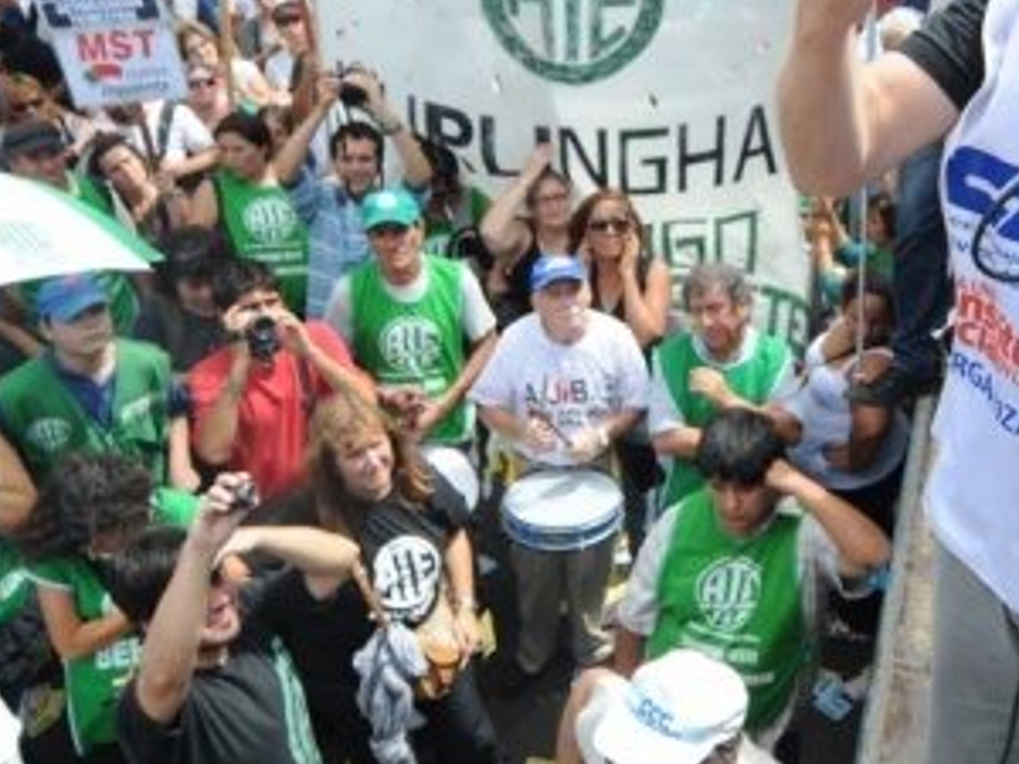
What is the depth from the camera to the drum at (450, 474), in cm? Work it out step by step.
Opposite edges: (420, 446), (478, 503)
Actual size parallel to the image plane ~ 27.1 cm
Apparent size = sqrt((478 - 420)**2 + (503 - 446)**2) = 81 px
Focal length ~ 1480 px
Distance = focal length * actual size / apparent size = 1480 * 27.1 / 81 = 495.2 cm
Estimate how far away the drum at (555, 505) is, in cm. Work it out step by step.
Opposite edges: (500, 510), (624, 510)
Actual size parallel to the image plane ~ 41.7 cm
Apparent size = 624 - 500 = 124 px
Distance = focal length * actual size / apparent size = 1480 * 41.7 / 124 = 497.7 cm
